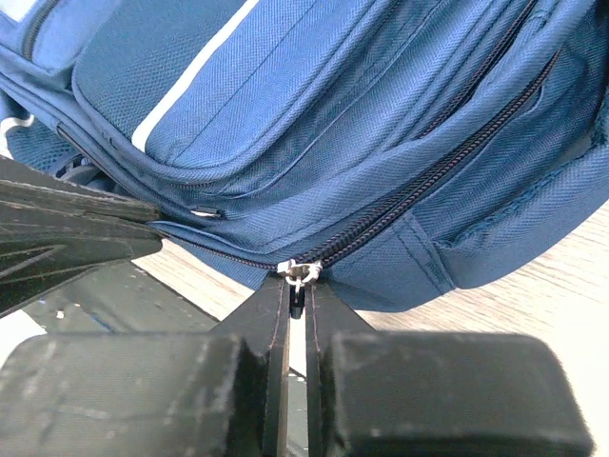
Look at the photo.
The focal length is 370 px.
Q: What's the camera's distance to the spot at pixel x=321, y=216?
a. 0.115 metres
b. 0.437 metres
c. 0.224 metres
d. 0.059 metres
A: a
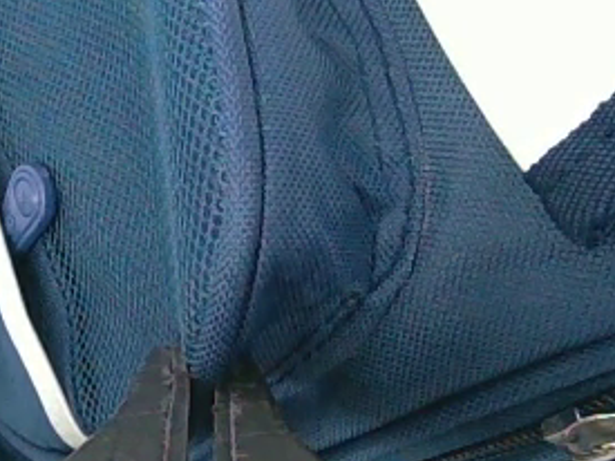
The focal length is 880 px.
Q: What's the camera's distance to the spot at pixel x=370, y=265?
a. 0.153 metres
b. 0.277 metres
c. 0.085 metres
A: a
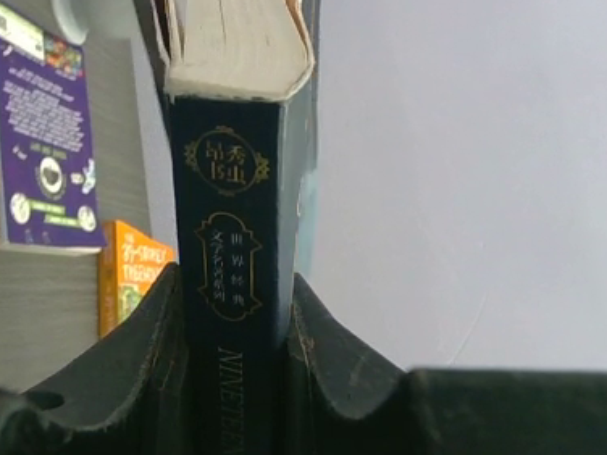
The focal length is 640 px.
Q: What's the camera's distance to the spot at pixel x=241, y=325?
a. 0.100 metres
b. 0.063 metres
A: a
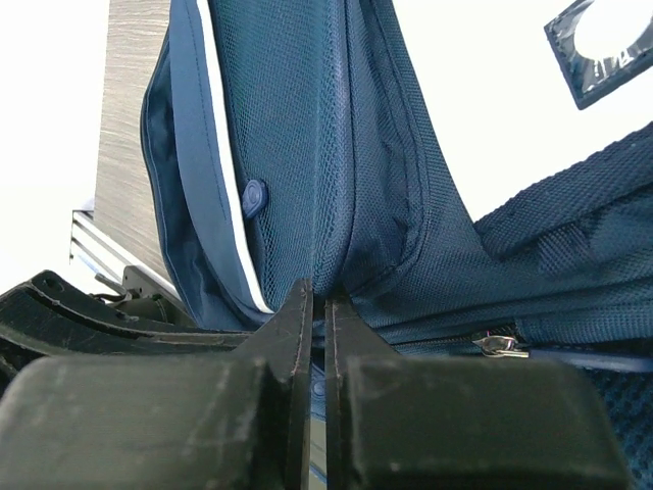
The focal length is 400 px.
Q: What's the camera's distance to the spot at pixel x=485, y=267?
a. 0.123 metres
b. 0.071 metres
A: a
